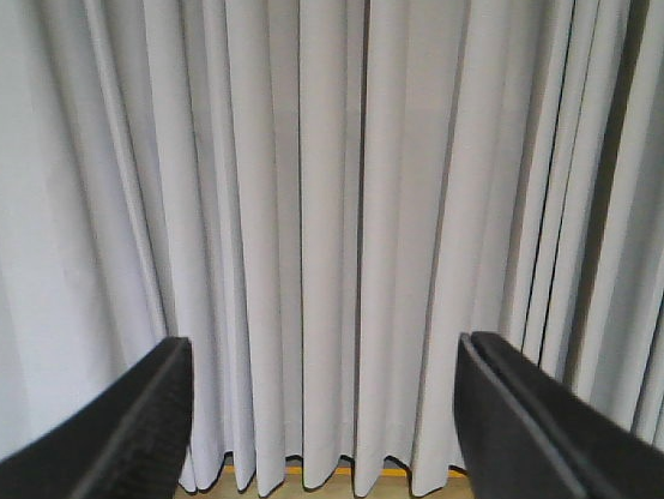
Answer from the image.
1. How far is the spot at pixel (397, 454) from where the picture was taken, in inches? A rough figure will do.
54
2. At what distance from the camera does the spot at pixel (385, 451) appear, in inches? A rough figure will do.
53
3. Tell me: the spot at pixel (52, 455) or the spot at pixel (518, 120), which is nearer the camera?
spot at pixel (52, 455)
